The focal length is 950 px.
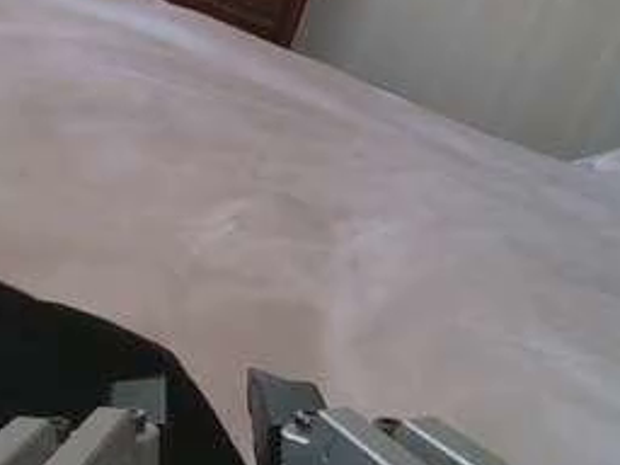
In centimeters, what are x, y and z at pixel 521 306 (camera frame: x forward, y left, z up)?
(51.0, -10.6, -3.7)

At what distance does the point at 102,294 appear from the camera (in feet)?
1.216

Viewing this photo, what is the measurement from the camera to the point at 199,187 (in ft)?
1.760

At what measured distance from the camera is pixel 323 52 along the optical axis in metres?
3.132

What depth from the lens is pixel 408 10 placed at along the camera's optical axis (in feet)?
10.131

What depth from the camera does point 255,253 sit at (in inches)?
18.66

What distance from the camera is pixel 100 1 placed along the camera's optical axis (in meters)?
0.930

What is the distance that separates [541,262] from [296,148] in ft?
0.604

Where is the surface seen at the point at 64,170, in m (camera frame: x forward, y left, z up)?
(0.483, 0.128, 0.032)

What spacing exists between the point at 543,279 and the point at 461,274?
0.221 ft

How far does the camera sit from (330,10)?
3.097 m

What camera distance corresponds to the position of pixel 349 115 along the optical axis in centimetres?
92.1

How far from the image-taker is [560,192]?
957 millimetres

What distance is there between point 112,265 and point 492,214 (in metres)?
0.349

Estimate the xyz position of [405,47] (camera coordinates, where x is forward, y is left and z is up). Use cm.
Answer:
(312.4, -30.0, 60.2)

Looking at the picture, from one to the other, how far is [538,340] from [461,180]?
0.319 meters
